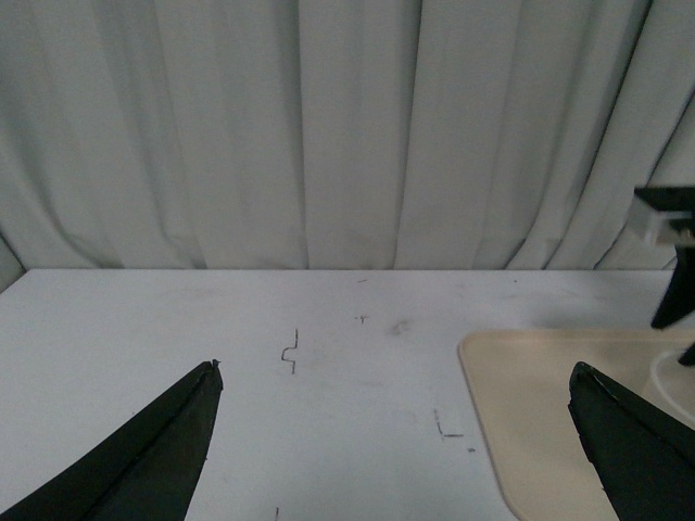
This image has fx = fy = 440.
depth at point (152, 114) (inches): 18.6
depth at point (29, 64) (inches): 17.3
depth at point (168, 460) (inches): 3.1
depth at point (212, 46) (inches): 16.8
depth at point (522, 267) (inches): 24.4
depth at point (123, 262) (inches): 23.5
